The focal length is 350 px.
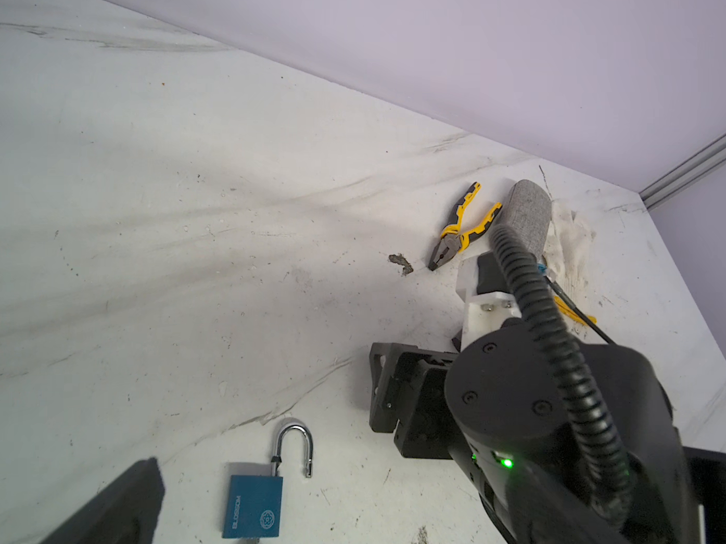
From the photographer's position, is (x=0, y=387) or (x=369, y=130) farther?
(x=369, y=130)

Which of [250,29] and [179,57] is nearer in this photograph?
[179,57]

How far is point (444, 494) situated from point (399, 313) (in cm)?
15.8

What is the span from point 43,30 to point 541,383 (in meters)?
0.536

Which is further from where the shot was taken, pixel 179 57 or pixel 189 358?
pixel 179 57

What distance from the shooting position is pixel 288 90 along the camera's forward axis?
0.466 meters

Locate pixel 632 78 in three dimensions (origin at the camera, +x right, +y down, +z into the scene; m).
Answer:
(0.412, -0.277, 0.581)

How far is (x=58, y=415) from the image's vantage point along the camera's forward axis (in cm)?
21.7

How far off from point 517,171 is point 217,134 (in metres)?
0.469

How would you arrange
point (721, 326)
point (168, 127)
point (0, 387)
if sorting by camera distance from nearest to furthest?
point (0, 387), point (168, 127), point (721, 326)

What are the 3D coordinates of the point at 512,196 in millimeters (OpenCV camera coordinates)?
(211, -100, 520)

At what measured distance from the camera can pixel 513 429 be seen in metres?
0.127

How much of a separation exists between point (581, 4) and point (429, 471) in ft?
1.858

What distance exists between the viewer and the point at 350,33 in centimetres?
49.4

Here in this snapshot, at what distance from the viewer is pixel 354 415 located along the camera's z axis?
0.987ft

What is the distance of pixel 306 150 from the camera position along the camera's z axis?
42.9cm

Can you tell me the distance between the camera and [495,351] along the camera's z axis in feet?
0.531

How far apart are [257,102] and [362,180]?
15.7 centimetres

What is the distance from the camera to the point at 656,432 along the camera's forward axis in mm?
116

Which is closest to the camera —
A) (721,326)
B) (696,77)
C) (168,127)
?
(168,127)

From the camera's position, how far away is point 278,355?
0.975ft

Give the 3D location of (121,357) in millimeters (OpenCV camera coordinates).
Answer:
(-180, 60, 248)

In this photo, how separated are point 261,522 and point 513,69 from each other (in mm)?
619
